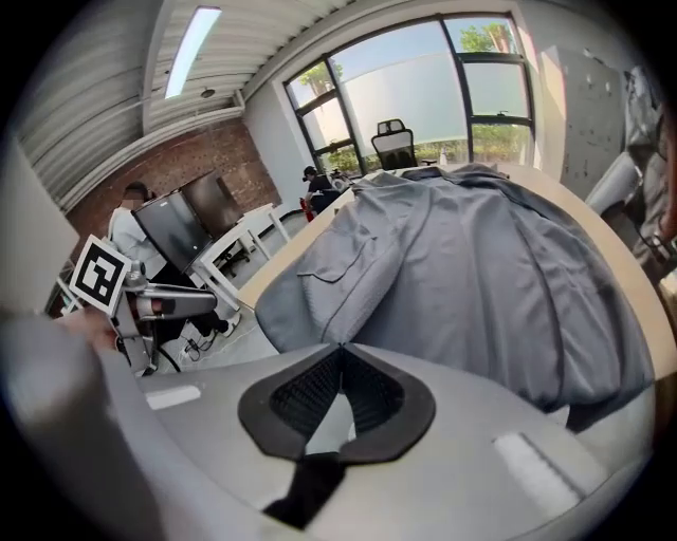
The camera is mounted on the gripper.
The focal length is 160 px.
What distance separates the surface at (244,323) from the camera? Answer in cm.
137.5 centimeters.
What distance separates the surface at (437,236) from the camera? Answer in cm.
28.4 centimeters.
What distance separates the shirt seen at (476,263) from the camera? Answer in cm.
19.8 centimeters.
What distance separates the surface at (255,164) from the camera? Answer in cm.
274.9 centimeters.
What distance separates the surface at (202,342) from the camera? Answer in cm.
132.3 centimeters.
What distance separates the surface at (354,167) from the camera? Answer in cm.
254.8 centimeters.
